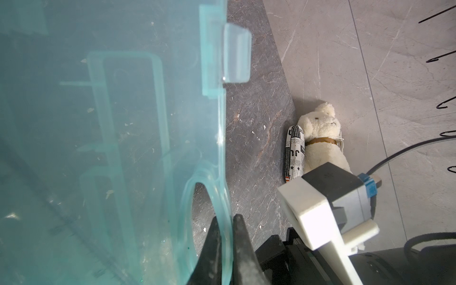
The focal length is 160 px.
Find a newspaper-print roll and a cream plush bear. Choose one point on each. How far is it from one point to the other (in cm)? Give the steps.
Newspaper-print roll: at (295, 144), depth ≈ 40.8 cm
Cream plush bear: at (320, 126), depth ≈ 44.4 cm
Offset across the image ≈ 9.8 cm
Depth offset = 44.4 − 40.8 = 3.6 cm
Straight-line distance = √(offset across the image² + depth offset²) = √(9.8² + 3.6²) = 10.4 cm
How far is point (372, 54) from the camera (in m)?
0.406
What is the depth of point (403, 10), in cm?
35.4
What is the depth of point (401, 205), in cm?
45.5
